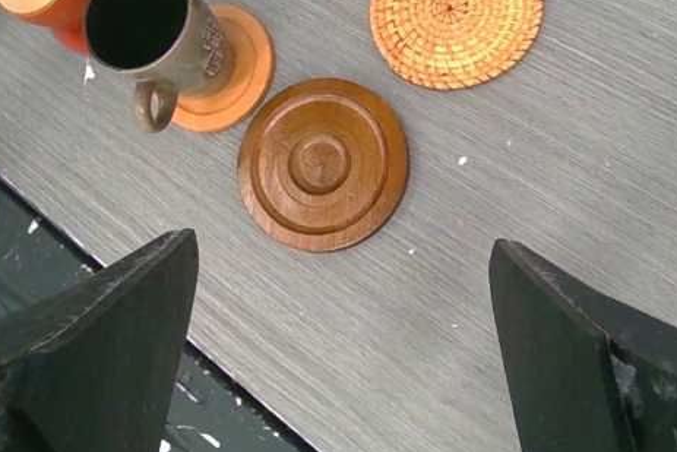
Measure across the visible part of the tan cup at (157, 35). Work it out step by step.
Physical size ≈ 6.5 cm
Edges: (110, 68), (204, 4)
Apparent size = √((204 − 110)² + (68 − 4)²) = 114 px
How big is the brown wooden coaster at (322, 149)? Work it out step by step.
Physical size ≈ 10.7 cm
Edges: (323, 79), (323, 250)
Apparent size = 250 − 79 = 171 px
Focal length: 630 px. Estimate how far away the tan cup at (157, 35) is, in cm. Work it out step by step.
Depth = focal length × physical size ÷ apparent size = 630 × 6.5 ÷ 114 = 35.9 cm
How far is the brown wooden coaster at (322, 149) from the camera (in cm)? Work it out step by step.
Depth = focal length × physical size ÷ apparent size = 630 × 10.7 ÷ 171 = 39.4 cm
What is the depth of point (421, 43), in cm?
39.5
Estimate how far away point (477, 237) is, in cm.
37.0
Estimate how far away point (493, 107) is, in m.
0.382
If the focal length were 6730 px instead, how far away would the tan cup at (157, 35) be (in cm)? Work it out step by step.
Depth = focal length × physical size ÷ apparent size = 6730 × 6.5 ÷ 114 = 383.7 cm
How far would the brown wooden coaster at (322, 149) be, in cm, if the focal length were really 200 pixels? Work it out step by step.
Depth = focal length × physical size ÷ apparent size = 200 × 10.7 ÷ 171 = 12.5 cm
